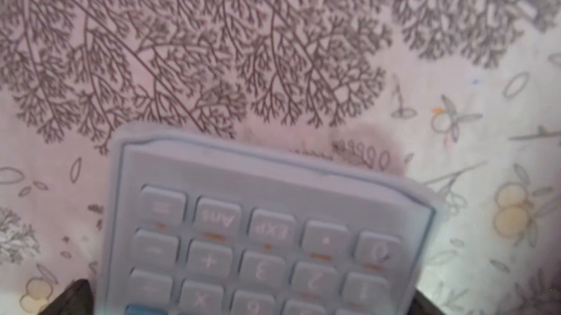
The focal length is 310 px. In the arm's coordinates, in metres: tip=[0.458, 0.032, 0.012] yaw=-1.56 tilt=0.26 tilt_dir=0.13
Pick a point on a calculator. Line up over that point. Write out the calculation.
Calculator: at (258, 260)
Spot straight below the gripper: (239, 298)
Error right in the picture: about 0.004 m
Error up in the picture: about 0.021 m
Picture right, in the arm's axes = (cos(yaw), sin(yaw)) = (cos(-1.56), sin(-1.56)) = (0.011, -1.000)
Picture up, in the arm's axes = (-sin(yaw), cos(yaw)) = (1.000, 0.011)
Move = error right * picture right + error up * picture up = 0.004 * (0.011, -1.000) + 0.021 * (1.000, 0.011) = (0.021, -0.004) m
New position = tip + move = (0.458, 0.032) + (0.021, -0.004) = (0.479, 0.028) m
Distance to move = sqrt(0.021^2 + (-0.004)^2) = 0.021 m
Lined up before moving (within 0.02 m)? 0.021 >= 0.02, so no
